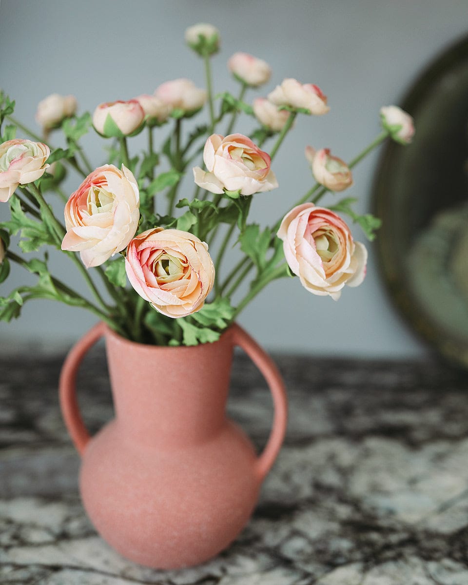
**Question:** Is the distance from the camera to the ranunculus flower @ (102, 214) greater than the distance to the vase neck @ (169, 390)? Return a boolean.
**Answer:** false

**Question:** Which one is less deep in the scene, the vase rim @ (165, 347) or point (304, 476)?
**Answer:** That would be the vase rim @ (165, 347).

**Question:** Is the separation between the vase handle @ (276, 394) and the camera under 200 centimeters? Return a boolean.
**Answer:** true

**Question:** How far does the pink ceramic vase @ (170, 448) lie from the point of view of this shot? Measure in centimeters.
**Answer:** 64.8 centimeters, roughly.

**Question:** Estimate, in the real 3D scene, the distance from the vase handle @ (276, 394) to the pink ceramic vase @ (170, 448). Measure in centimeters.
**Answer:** The distance is about 9.2 centimeters.

